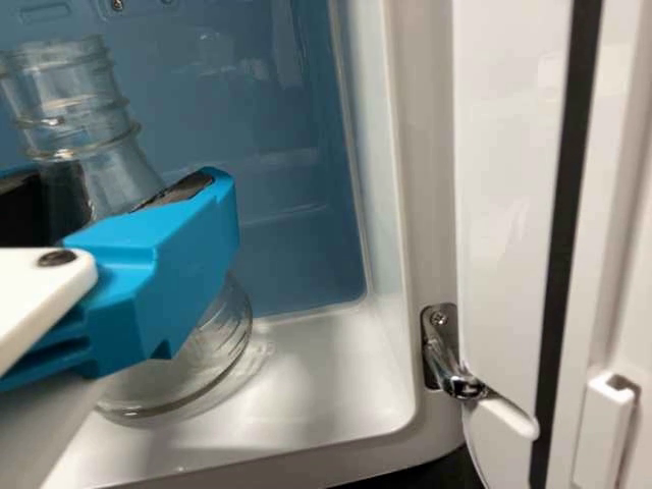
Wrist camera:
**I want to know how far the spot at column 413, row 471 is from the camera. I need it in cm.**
17.1 centimeters

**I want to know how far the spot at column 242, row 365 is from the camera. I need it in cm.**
20.7 centimeters

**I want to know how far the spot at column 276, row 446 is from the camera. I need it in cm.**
16.5 centimeters

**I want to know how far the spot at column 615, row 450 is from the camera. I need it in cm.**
9.8 centimeters

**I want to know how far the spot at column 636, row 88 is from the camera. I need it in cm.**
7.2 centimeters

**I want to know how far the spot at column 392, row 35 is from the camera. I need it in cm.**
10.7 centimeters

